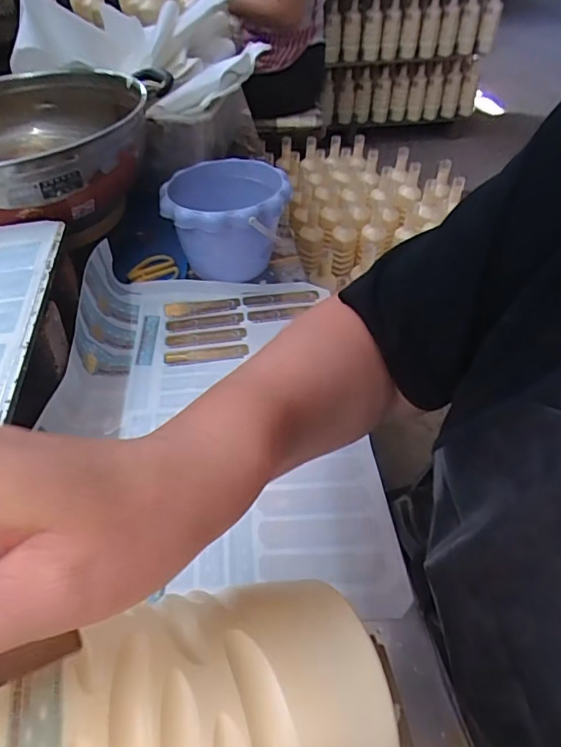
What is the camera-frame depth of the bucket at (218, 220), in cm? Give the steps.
Edges: (159, 198), (290, 198)
True size parallel to the image plane ≈ 17.0 cm
Size in the image = 290 - 159 = 131 px
Focal length ≈ 520 px
Depth = focal length * true size / size in the image = 520 * 17.0 / 131 = 67.5 cm
